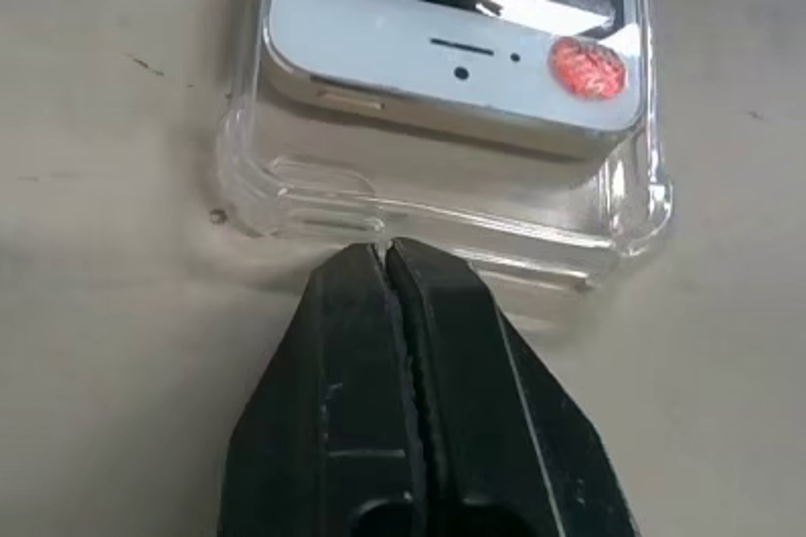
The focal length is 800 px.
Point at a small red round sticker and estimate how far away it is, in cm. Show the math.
Position in the image: (588, 65)
Edges: (550, 63), (626, 77)
Size in pixels = √((626 - 550)² + (77 - 63)²) = 77 px
Physical size ≈ 1.2 cm
Distance = focal length × physical size / size in pixels = 800 × 1.2 / 77 = 12.5 cm
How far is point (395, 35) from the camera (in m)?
0.110
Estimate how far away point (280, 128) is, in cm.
10.9
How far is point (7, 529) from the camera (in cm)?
8.4
